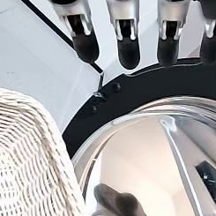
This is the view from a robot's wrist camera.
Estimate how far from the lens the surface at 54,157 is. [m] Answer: 0.323 m
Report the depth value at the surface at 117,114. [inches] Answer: 16.3 in
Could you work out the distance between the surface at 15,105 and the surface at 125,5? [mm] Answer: 215 mm
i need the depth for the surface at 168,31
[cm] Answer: 16.1 cm
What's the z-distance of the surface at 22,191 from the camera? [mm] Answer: 328 mm
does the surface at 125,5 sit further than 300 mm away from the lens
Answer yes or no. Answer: No
